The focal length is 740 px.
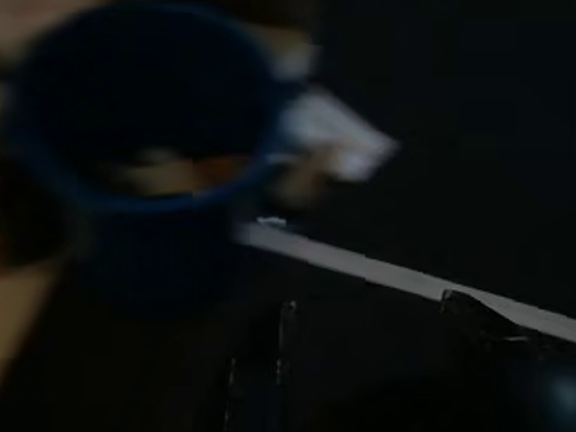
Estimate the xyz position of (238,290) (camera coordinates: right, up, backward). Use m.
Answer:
(-0.060, -0.090, -0.889)

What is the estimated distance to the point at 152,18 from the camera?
0.810 metres

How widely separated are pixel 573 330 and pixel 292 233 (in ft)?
1.249

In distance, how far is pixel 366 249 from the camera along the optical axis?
0.954 metres

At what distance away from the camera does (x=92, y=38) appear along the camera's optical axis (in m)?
0.811

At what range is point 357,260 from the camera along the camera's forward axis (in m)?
0.939

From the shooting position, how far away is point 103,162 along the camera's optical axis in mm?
893

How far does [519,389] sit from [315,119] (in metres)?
0.949

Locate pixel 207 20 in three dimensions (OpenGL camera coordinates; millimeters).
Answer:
(-86, 210, -791)

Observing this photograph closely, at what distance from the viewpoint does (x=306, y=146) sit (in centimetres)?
102.8

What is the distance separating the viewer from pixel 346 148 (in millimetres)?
1042

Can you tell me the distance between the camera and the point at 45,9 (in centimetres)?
102.9

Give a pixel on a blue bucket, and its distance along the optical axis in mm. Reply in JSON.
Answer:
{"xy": [143, 134], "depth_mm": 935}
